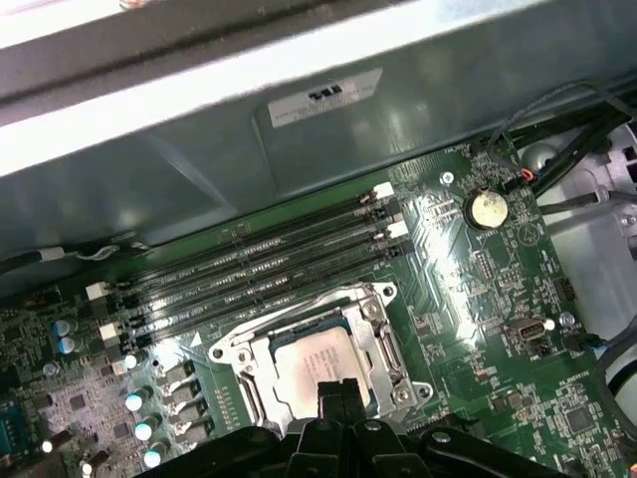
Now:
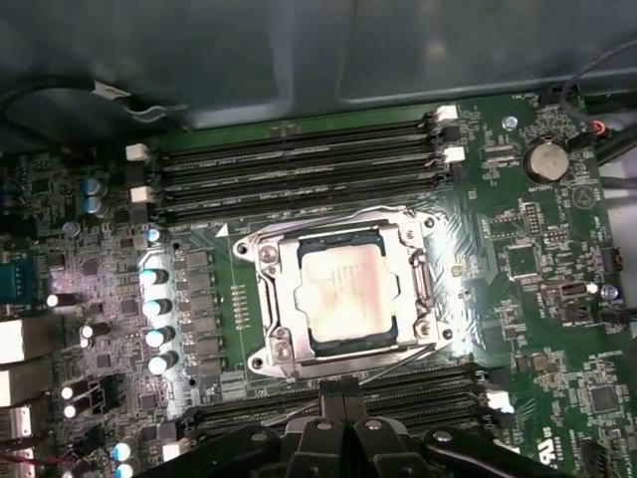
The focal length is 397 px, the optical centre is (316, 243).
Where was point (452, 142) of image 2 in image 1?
[393, 217]
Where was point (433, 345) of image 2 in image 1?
[412, 406]
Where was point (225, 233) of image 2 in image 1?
[198, 341]
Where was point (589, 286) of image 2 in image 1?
[546, 323]
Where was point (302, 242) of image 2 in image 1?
[271, 337]
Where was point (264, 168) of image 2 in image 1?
[222, 273]
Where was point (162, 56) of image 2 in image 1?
[98, 223]
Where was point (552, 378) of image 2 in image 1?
[529, 411]
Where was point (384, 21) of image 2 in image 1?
[298, 153]
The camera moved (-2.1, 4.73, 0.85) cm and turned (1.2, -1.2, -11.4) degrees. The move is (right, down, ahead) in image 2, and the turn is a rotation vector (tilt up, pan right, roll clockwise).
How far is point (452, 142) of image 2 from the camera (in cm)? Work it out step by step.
In image 1: (393, 217)
Lens distortion: small
Without the rotation = (393, 217) rotated by (-1.2, 1.2, 11.4) degrees = (404, 242)
Disparity in y = 242 − 142 = 100 px
Pixels from centre = 242 − 243 = -1 px
Depth = (focal length × move down − pixels from centre × move ahead) ÷ disparity = (397 × 4.73 − (-1) × 0.85) ÷ 100 = (1877.81 − (-0.85)) ÷ 100 = 1878.66 ÷ 100 = 18.8 cm
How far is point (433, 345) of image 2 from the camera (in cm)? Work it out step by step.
In image 1: (412, 406)
Lens distortion: small
Without the rotation = (412, 406) rotated by (-1.2, 1.2, 11.4) degrees = (386, 433)
Disparity in y = 433 − 345 = 88 px
Pixels from centre = 433 − 243 = 190 px
Depth = (focal length × move down − pixels from centre × move ahead) ÷ disparity = (397 × 4.73 − 190 × 0.85) ÷ 88 = (1877.81 − 161.5) ÷ 88 = 1716.31 ÷ 88 = 19.5 cm
